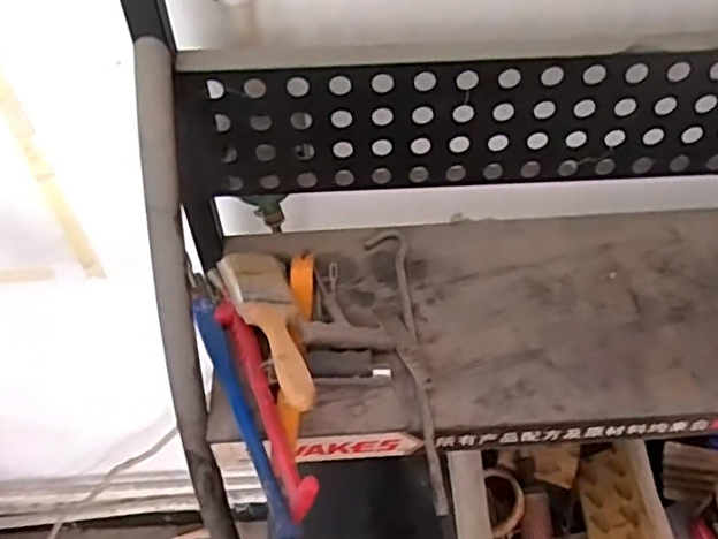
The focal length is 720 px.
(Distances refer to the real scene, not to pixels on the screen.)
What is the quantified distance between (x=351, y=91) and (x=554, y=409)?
0.291 meters

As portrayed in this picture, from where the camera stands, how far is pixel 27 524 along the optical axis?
1300 mm

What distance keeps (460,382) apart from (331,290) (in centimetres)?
13.9

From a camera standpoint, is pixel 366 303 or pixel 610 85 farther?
pixel 366 303

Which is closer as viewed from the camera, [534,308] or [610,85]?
[610,85]

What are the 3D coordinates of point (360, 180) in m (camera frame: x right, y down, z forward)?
(0.001, -0.075, 0.610)

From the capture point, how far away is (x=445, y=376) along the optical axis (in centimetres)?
59.1

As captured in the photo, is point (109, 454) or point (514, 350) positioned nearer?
point (514, 350)

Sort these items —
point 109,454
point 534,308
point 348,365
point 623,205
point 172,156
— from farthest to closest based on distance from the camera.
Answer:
point 109,454
point 623,205
point 534,308
point 348,365
point 172,156

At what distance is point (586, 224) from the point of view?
676 mm

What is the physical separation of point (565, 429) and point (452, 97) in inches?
10.87

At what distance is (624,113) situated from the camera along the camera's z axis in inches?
22.27

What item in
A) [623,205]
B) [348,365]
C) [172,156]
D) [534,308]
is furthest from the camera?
[623,205]

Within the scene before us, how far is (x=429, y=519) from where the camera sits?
2.890 feet

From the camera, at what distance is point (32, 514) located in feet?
4.284

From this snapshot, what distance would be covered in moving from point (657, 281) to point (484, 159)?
0.643 ft

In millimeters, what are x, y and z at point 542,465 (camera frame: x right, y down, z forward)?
(221, 237, 871)

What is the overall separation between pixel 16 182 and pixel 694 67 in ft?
2.059

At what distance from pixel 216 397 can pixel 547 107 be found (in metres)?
0.346

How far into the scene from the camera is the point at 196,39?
1.907 feet

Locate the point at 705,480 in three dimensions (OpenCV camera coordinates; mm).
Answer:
(411, 250, 856)

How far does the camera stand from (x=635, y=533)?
806mm

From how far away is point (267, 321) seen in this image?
0.573m
